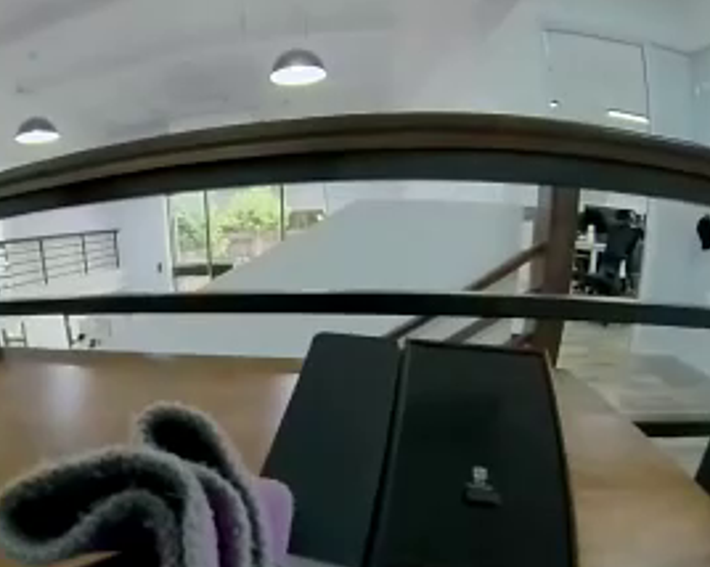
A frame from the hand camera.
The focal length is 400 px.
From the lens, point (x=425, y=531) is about 154 mm away.
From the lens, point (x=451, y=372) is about 239 mm away.
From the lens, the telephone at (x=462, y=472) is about 181 mm away.
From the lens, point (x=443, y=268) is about 2214 mm away.
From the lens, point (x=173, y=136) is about 634 mm away.
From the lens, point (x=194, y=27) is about 4654 mm away.
